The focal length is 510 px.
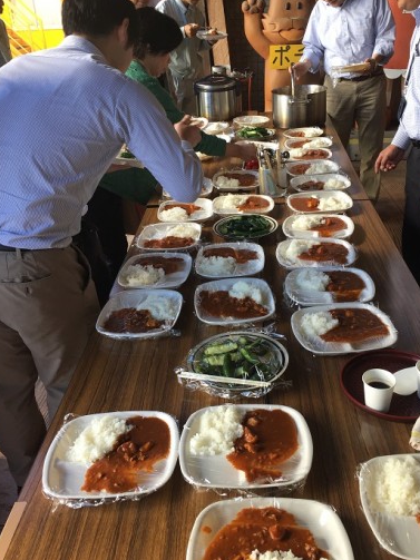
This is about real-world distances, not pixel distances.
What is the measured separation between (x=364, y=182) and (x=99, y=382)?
12.9 ft

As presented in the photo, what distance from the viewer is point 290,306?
1839 mm

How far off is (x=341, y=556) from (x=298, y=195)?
2.02 m

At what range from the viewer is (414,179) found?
102 inches

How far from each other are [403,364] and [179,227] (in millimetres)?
1284

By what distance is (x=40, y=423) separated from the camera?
86.9 inches

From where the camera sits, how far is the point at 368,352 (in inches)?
61.0

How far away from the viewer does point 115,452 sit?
4.12ft

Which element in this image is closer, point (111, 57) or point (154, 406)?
point (154, 406)

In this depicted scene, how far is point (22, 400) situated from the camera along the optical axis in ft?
6.89

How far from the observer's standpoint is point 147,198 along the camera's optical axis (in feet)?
9.77

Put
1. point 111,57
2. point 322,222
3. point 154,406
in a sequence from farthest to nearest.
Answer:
1. point 322,222
2. point 111,57
3. point 154,406

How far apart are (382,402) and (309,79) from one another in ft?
18.9

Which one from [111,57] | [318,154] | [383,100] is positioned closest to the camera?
[111,57]

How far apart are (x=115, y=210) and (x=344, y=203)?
137 centimetres

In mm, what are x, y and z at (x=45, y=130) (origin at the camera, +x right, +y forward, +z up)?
(-514, 1595, 466)

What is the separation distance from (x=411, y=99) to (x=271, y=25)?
13.4ft

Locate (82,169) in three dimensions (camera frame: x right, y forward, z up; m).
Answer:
(-0.42, 1.71, 0.37)

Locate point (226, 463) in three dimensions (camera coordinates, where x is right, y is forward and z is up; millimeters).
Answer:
(40, 1205, -434)

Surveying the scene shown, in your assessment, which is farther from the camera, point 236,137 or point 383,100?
point 383,100

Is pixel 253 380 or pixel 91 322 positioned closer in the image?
pixel 253 380

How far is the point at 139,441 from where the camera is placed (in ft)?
4.21

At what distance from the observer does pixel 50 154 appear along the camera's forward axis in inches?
63.6
